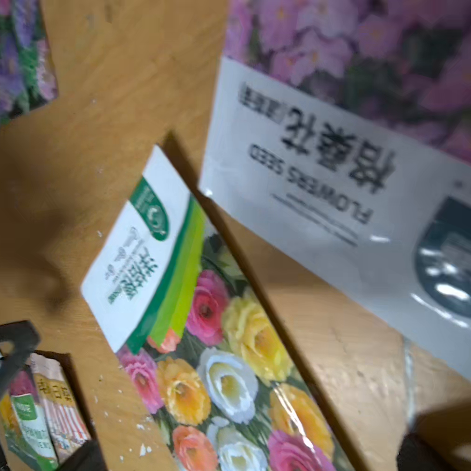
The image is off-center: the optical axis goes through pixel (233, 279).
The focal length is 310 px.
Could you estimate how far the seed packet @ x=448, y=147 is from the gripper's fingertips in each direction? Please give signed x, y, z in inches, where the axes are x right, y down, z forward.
(1.8, -3.0, -1.0)

